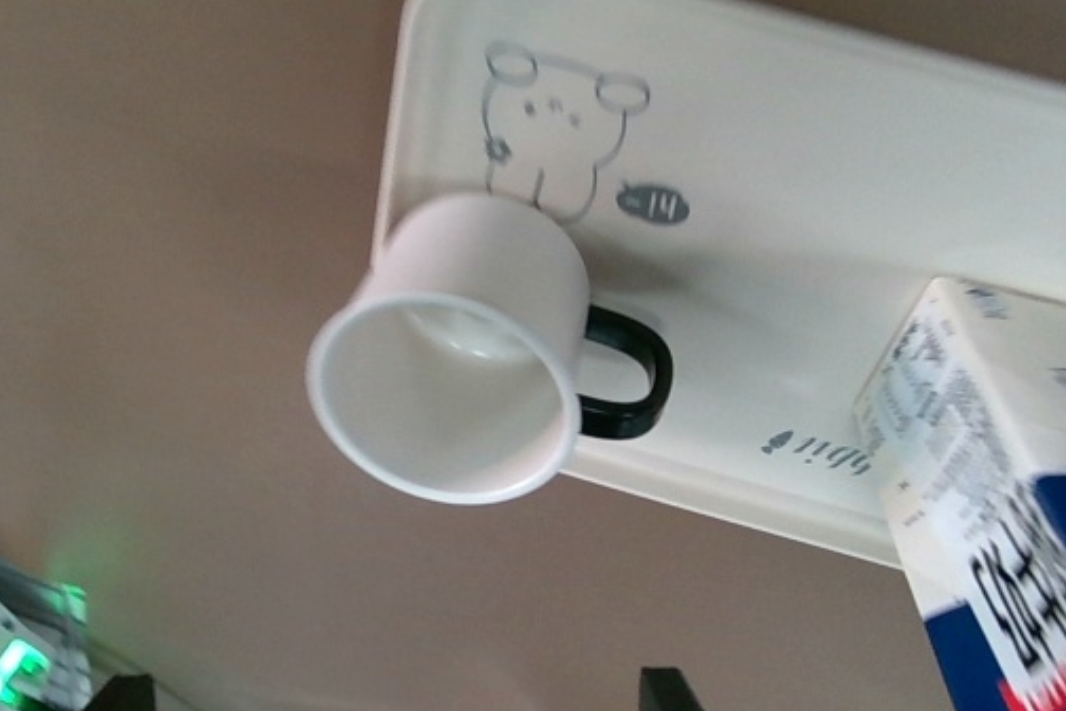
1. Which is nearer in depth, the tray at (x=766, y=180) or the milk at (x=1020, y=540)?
the milk
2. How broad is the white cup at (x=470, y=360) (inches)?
3.5 inches
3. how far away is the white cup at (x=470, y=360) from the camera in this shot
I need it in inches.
14.8 inches
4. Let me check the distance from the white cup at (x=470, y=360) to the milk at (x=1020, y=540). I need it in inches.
8.6 inches
